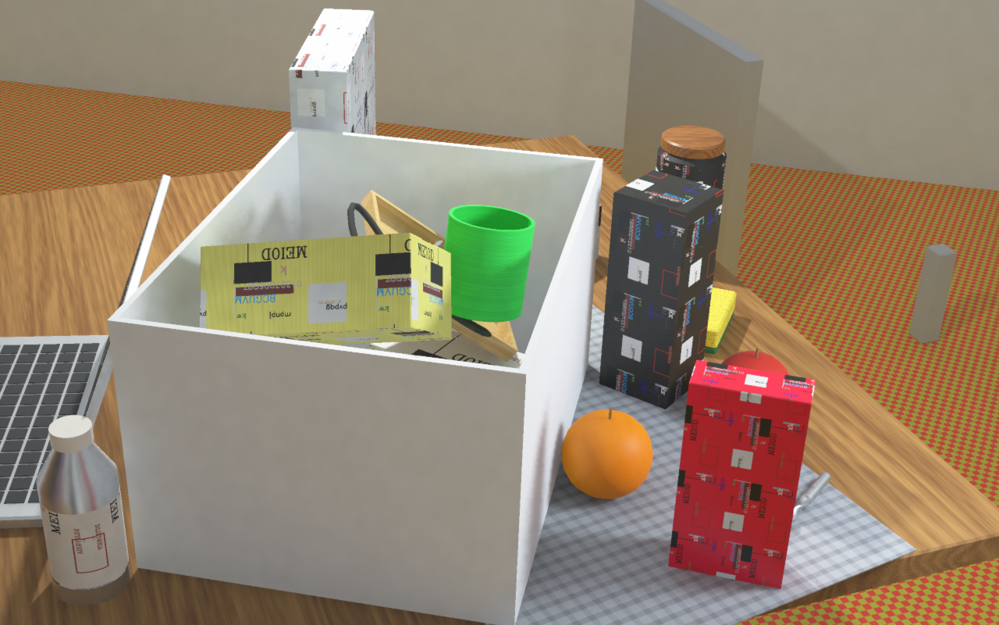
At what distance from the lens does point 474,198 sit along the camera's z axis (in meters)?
1.285

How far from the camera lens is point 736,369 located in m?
1.011

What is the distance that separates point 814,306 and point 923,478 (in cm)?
204.4

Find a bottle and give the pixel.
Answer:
(82, 516)

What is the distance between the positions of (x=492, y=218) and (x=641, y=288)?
0.192m

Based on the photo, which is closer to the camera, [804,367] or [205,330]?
[205,330]

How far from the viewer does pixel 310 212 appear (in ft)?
4.356

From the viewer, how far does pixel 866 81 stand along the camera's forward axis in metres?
3.810

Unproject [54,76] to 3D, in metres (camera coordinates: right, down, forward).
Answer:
(-1.452, -0.767, 4.391)

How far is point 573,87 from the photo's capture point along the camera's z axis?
401.3 cm

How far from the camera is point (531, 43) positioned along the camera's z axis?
3.978 meters

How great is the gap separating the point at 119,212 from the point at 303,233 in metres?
0.404

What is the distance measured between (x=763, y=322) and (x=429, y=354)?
423 mm

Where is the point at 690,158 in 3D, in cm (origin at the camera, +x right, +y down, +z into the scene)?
(20.9, -16.9, 147.7)

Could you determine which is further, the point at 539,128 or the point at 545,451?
the point at 539,128

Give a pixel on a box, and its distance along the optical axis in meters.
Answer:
(329,289), 0.984 meters

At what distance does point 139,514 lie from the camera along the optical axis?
1026mm

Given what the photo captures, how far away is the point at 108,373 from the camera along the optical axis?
1.031 meters

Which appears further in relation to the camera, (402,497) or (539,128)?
(539,128)
